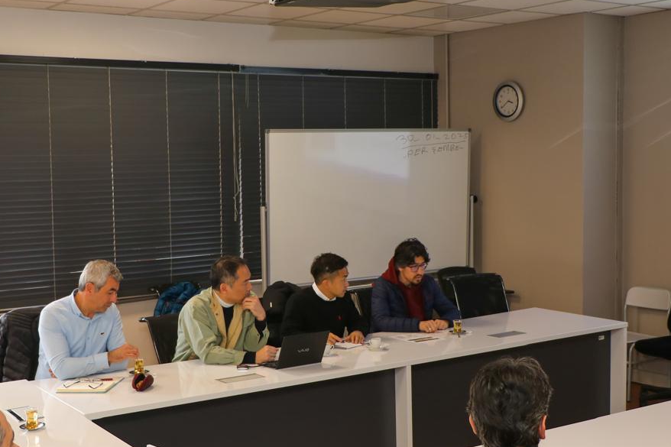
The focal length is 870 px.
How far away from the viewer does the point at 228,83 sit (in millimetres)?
6578

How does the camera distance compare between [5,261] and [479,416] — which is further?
[5,261]

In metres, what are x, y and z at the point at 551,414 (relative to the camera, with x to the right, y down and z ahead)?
(1.23, 1.09, 4.95)

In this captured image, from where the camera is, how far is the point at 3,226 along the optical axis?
569cm

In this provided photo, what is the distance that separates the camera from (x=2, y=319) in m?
4.38

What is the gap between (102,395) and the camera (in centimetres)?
370

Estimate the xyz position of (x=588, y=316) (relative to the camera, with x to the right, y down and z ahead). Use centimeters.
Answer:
(172, 64, 594)

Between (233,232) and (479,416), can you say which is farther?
(233,232)

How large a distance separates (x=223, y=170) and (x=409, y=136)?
1574 millimetres

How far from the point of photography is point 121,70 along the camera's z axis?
6.11 m

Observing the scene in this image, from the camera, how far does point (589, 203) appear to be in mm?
6670

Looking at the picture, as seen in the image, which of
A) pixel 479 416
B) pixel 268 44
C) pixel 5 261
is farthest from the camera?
pixel 268 44

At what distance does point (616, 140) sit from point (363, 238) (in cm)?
211

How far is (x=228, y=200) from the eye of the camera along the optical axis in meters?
6.61

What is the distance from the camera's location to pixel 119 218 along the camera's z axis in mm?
6139

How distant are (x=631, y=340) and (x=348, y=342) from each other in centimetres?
288

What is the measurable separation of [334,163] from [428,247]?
3.68ft

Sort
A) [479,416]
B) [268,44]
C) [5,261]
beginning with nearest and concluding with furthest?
[479,416] → [5,261] → [268,44]

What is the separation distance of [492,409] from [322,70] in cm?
531

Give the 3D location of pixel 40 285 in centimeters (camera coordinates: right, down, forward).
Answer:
(-200, 42, 585)

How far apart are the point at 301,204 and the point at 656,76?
9.23 ft

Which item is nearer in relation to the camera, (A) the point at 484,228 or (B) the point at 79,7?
(B) the point at 79,7

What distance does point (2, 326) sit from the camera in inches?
170
